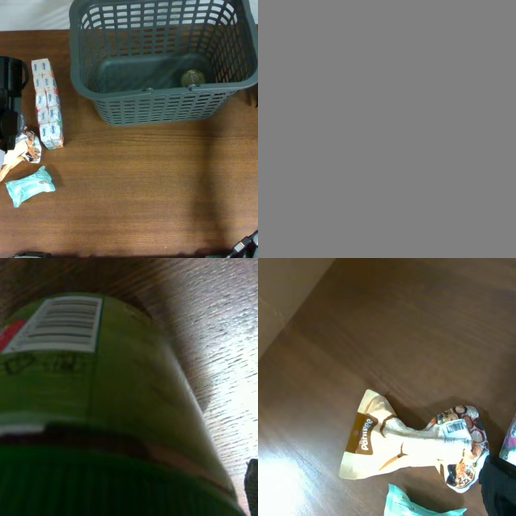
- fingertip-to-crumpled snack bag @ (x=413, y=445) distance: 0.27 meters
